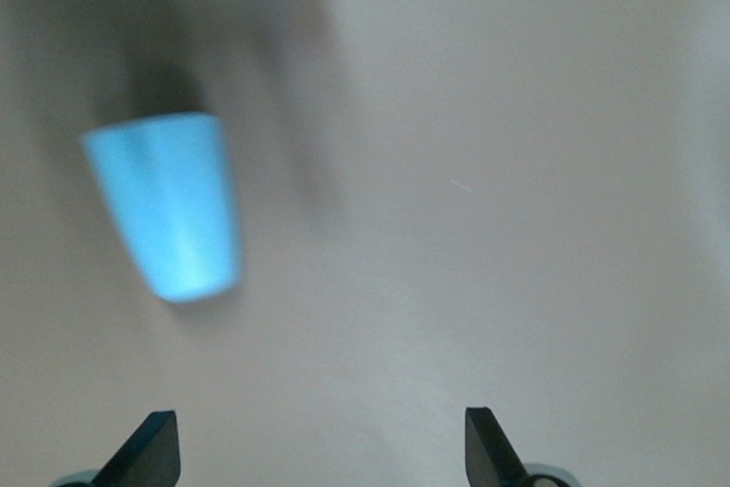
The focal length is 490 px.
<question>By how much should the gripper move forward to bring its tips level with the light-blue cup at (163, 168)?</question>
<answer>~13.4 centimetres</answer>
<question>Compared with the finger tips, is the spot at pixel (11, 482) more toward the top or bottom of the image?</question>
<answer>bottom</answer>
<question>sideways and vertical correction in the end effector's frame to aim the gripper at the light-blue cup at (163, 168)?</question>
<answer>10.0 centimetres left, 8.7 centimetres up</answer>
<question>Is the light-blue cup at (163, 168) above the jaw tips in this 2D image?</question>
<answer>yes</answer>
